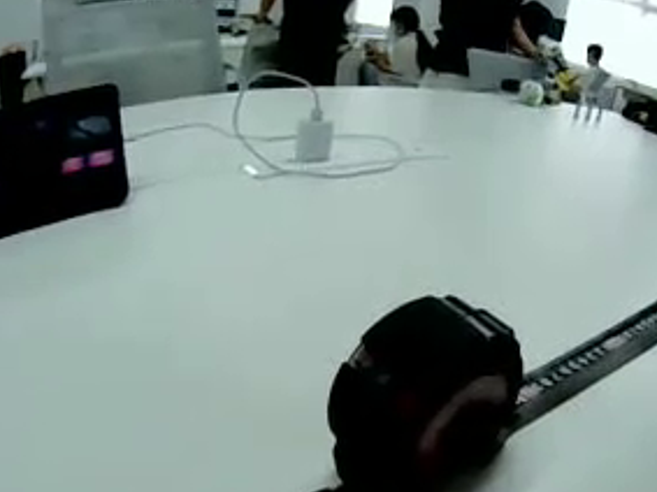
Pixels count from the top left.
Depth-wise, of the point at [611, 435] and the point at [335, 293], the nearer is the point at [611, 435].
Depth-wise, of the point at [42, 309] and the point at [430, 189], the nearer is the point at [42, 309].
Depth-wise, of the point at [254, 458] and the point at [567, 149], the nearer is the point at [254, 458].
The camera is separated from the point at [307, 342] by 300 millimeters.
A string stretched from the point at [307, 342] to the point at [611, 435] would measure 192 millimeters.
